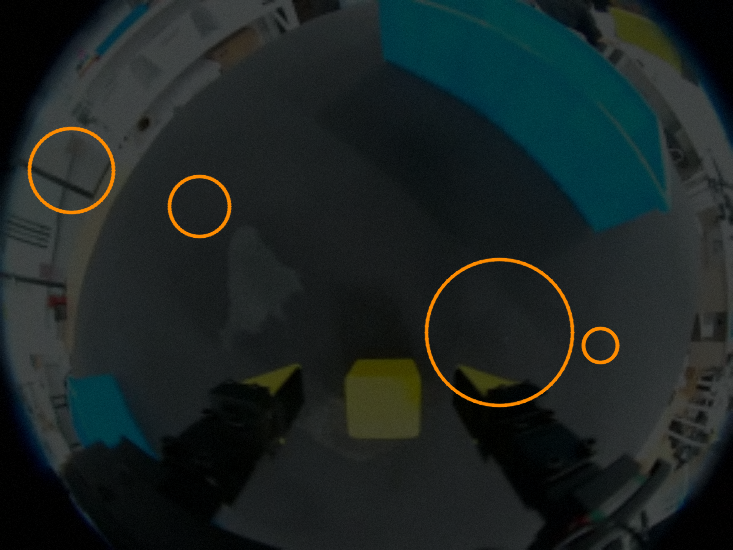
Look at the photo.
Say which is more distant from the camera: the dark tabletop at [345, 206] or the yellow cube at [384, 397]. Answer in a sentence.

Seen from the camera, of the dark tabletop at [345, 206] and the yellow cube at [384, 397] the further one is the dark tabletop.

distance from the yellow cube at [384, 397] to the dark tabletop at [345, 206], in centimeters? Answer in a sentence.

The distance from the yellow cube at [384, 397] to the dark tabletop at [345, 206] is 9.8 centimetres.

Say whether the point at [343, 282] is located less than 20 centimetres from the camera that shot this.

yep

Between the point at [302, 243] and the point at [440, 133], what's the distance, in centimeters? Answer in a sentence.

The 3D distance between the point at [302, 243] and the point at [440, 133] comes to 11.2 centimetres.

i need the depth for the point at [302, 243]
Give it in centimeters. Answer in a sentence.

The point at [302, 243] sits 12.8 centimetres from the camera.

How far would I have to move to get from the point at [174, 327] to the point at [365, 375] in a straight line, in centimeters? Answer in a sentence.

The vector from the point at [174, 327] to the point at [365, 375] has a length of 14.7 centimetres.

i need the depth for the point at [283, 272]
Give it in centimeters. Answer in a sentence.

As far as I can tell, the point at [283, 272] is 12.6 centimetres from the camera.

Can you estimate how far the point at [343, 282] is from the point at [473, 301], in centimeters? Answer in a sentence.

The segment joining the point at [473, 301] and the point at [343, 282] has a length of 7.0 centimetres.

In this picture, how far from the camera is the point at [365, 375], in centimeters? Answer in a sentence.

The estimated depth of the point at [365, 375] from the camera is 8.8 centimetres.

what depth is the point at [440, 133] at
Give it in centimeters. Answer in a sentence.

The distance from the camera to the point at [440, 133] is 13.3 centimetres.

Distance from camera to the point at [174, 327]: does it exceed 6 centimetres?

yep

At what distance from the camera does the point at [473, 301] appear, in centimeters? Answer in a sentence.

Looking through the camera, the point at [473, 301] is about 12.1 centimetres away.

